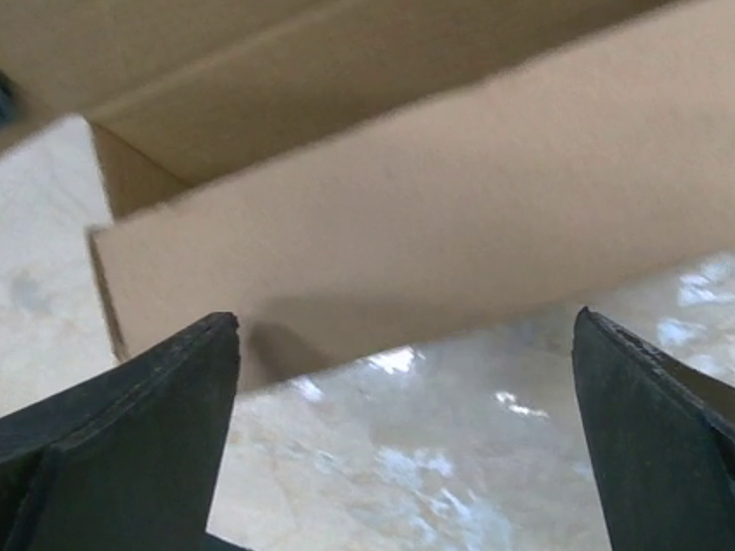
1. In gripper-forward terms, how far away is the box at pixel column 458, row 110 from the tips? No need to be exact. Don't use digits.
Three centimetres.
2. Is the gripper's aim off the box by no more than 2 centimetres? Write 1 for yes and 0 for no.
0
